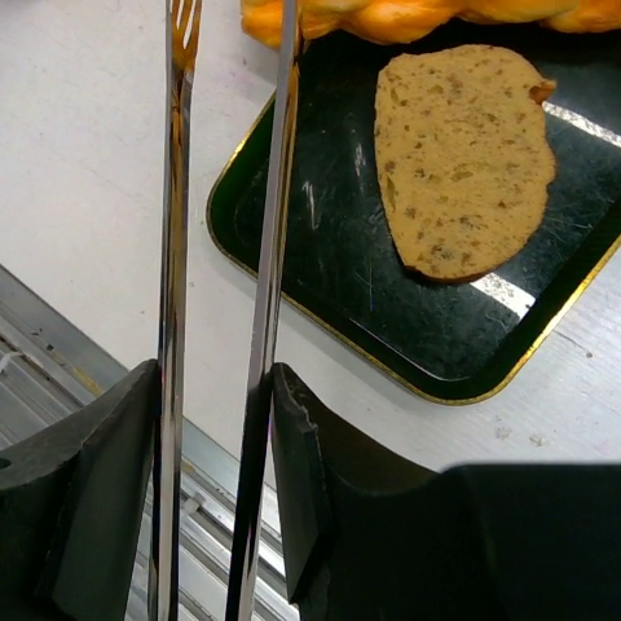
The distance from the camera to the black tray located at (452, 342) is 10.2 inches.
